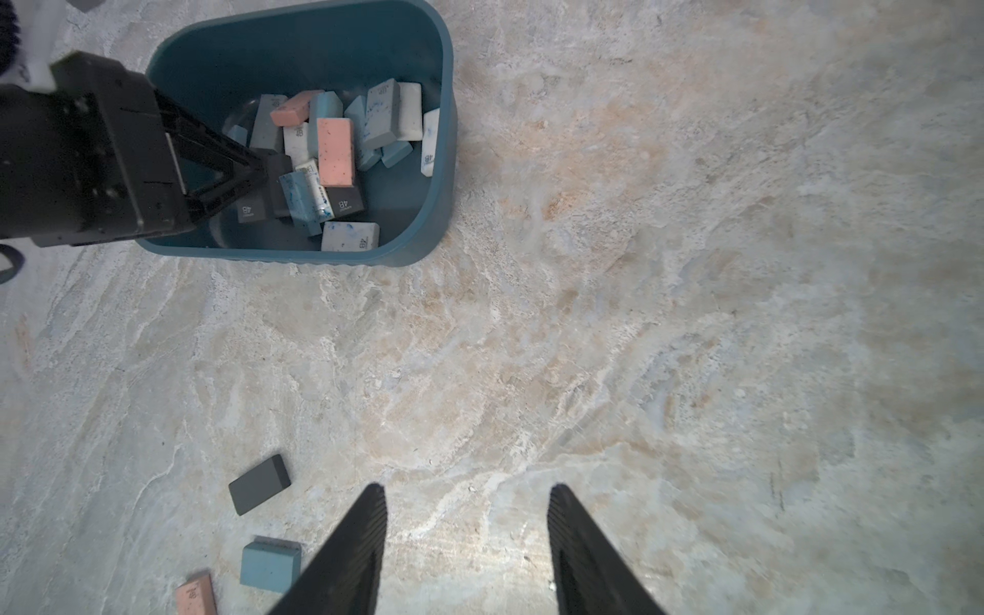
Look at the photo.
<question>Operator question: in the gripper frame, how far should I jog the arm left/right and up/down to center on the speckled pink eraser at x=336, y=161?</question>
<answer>10.0 centimetres left and 6.4 centimetres up.</answer>
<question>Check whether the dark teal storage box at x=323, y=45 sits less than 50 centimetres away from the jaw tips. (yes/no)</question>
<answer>Yes.</answer>
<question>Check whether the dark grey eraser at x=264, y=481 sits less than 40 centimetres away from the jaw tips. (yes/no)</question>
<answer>Yes.</answer>
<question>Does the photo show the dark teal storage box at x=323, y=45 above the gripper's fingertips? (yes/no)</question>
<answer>Yes.</answer>
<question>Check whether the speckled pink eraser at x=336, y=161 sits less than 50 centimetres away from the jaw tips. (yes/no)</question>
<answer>Yes.</answer>
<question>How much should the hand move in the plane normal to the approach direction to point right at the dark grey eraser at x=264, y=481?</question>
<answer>15.7 centimetres left and 13.9 centimetres down.</answer>
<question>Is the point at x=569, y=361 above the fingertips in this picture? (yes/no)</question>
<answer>Yes.</answer>
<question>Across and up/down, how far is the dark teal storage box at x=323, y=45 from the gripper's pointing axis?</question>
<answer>11.1 centimetres left and 13.5 centimetres up.</answer>
